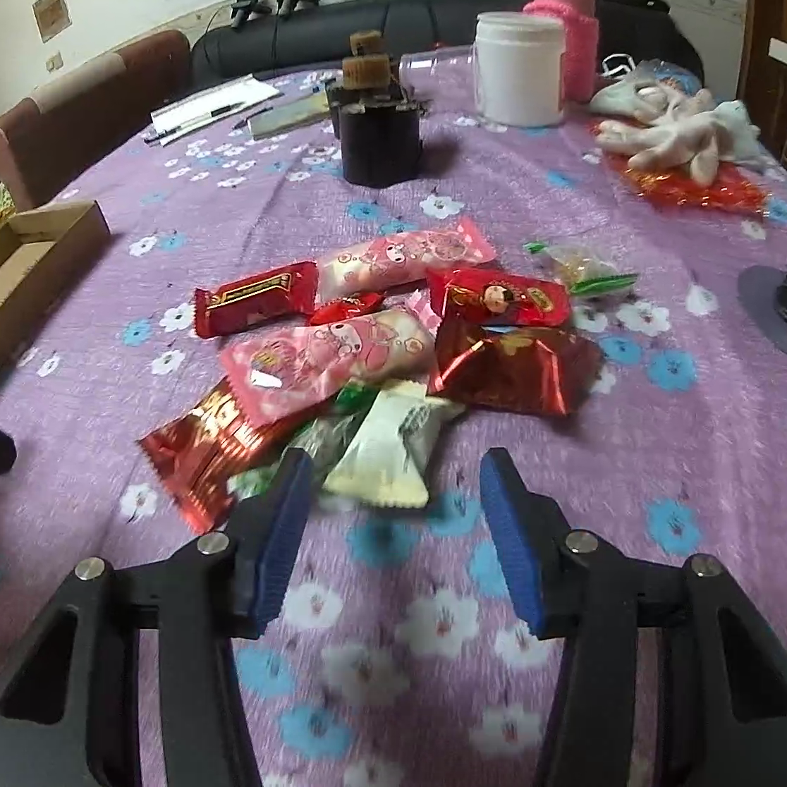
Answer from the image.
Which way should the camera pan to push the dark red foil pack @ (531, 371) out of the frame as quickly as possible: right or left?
left
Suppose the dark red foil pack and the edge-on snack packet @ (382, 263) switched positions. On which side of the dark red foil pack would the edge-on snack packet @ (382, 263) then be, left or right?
right
